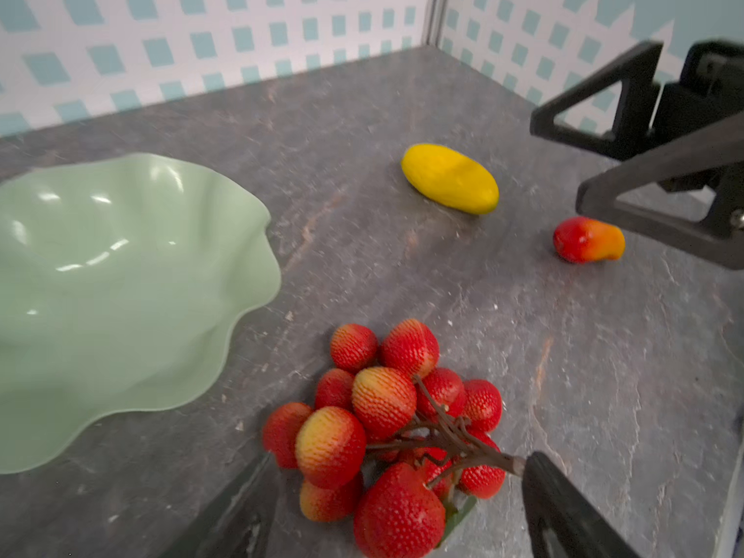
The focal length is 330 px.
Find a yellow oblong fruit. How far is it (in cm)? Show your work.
Location: (443, 173)
Edges: (403, 156), (498, 200)
Span in pixels = √((498 − 403)² + (200 − 156)²) = 105 px
Real span ≈ 12.1 cm
Distance from the camera = focal length × real span ÷ span in pixels = 330 × 12.1 ÷ 105 = 38.0 cm
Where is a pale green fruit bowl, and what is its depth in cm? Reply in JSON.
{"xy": [93, 277], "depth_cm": 27.1}
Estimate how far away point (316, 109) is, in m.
0.491
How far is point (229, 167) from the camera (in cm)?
38.9
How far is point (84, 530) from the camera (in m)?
0.190
